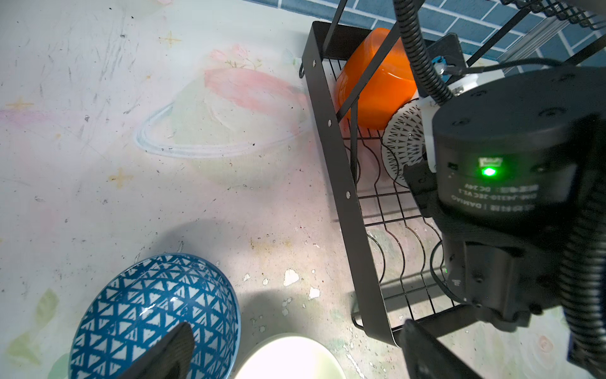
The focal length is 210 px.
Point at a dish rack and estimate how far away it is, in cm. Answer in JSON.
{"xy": [386, 228], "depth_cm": 30.9}
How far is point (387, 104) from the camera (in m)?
0.292
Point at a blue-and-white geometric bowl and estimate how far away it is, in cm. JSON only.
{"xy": [173, 288], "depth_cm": 20.8}
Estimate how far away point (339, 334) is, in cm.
26.3
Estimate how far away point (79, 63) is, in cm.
27.6
